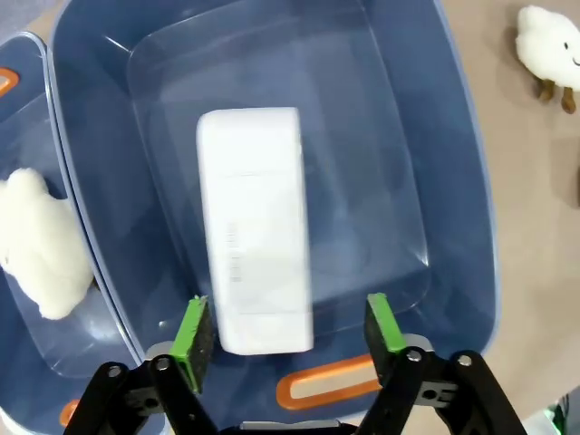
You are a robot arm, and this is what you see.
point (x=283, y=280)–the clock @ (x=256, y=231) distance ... 29 millimetres.
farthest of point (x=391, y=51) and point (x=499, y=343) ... Point (x=499, y=343).
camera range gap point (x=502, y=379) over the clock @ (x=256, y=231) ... 125 millimetres.
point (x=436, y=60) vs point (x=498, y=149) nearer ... Point (x=436, y=60).
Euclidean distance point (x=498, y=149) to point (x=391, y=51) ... 125 millimetres.
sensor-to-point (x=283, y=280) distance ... 169 millimetres.
